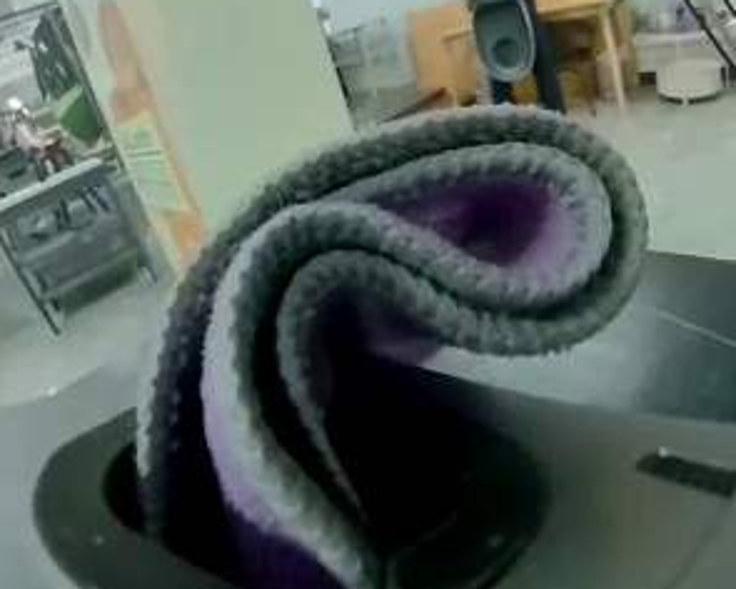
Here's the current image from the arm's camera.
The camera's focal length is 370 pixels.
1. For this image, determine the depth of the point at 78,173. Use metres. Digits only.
1.51
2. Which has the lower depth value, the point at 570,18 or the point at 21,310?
point at 21,310
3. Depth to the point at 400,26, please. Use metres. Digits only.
3.42
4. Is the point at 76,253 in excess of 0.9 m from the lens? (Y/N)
Y
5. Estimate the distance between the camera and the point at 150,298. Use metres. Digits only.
1.82
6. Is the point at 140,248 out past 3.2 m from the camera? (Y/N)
N
